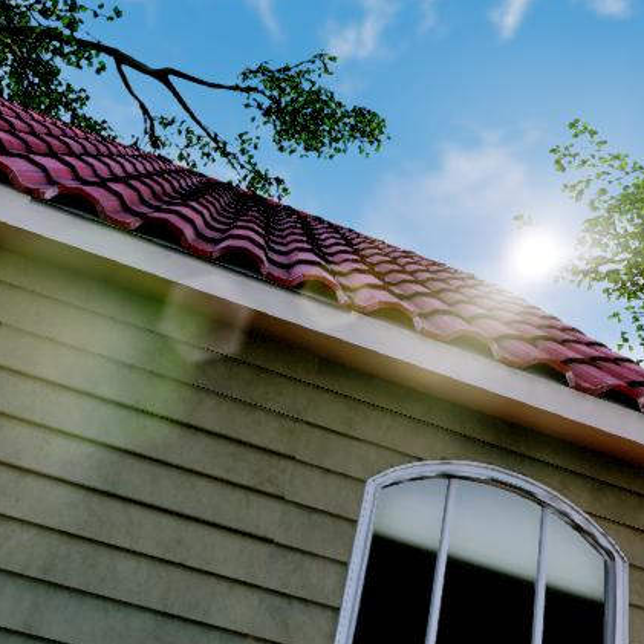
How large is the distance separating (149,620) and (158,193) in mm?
3117

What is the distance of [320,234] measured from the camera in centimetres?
590

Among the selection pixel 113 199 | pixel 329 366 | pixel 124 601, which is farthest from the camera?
pixel 329 366

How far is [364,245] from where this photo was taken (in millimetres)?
6143

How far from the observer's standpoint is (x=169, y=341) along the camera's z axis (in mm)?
3150

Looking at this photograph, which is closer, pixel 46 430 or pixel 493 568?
pixel 46 430

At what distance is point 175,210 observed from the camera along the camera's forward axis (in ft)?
10.4

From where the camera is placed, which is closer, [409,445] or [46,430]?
[46,430]

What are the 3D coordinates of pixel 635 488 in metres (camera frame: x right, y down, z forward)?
(2.31, 1.23, 3.92)

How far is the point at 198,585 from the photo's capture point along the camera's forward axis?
283 cm

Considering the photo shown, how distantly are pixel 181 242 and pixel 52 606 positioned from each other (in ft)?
6.93

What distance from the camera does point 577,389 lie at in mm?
3411

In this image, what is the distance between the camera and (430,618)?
3.22 m

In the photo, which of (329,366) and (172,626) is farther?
(329,366)

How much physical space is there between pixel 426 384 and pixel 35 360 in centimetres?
252

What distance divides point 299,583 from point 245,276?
1.87 meters

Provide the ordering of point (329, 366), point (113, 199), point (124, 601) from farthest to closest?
point (329, 366) > point (113, 199) > point (124, 601)

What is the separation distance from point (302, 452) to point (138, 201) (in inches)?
84.1

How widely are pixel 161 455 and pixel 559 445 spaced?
2861mm

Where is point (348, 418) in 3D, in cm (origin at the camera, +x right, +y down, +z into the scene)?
(16, 65, 338)

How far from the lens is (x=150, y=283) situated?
115 inches

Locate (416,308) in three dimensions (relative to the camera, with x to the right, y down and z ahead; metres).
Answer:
(0.69, -0.11, 3.73)

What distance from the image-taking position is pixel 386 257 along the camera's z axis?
550cm
